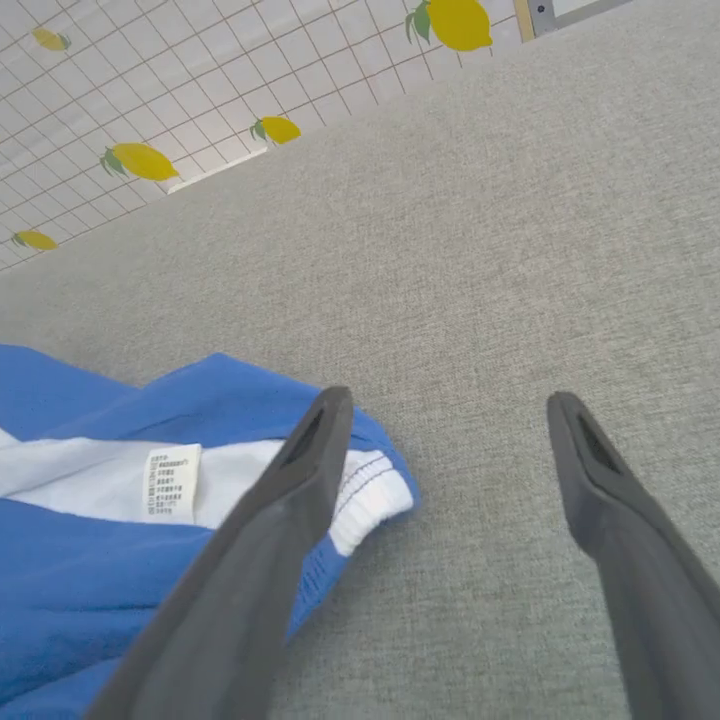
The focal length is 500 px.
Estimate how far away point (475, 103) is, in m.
0.28
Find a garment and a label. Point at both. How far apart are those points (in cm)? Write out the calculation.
Garment: pixel (19, 568), depth ≈ 17.1 cm
Label: pixel (171, 473), depth ≈ 17.3 cm
Difference across the image ≈ 6.5 cm
Depth difference = 17.3 − 17.1 = 0.2 cm
Distance = √(difference across the image² + depth difference²) = √(6.5² + 0.2²) = 6.5 cm
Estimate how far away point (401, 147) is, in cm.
28.0
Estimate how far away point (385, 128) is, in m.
0.30
